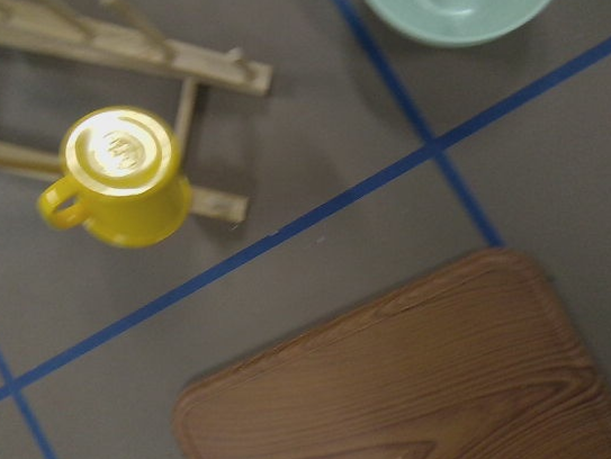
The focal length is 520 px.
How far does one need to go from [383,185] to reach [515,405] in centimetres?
18.7

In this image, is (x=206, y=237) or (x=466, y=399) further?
(x=206, y=237)

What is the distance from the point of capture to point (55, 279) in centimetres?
43.2

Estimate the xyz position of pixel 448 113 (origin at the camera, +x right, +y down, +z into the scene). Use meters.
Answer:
(0.104, -0.085, 0.386)

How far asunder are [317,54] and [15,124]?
25.2 centimetres

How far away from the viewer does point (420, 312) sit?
1.273 ft

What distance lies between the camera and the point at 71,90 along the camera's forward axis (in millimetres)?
415

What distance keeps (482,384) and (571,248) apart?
11.7 cm

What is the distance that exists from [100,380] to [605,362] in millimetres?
392

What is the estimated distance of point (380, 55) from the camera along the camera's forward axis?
39.2cm

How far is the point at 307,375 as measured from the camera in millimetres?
401

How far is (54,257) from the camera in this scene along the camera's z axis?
1.413ft

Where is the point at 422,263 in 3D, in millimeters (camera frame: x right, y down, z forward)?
(87, 26, 390)

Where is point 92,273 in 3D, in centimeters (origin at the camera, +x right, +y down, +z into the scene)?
(-17.7, 3.7, 42.8)

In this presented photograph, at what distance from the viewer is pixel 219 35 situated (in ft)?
1.33

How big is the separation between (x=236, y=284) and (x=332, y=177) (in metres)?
0.11

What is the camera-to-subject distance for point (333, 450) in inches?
15.68

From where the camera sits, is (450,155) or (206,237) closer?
(450,155)

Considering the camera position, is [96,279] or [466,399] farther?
[96,279]

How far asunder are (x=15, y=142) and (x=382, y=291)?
0.32 meters

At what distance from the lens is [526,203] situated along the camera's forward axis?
0.38 meters
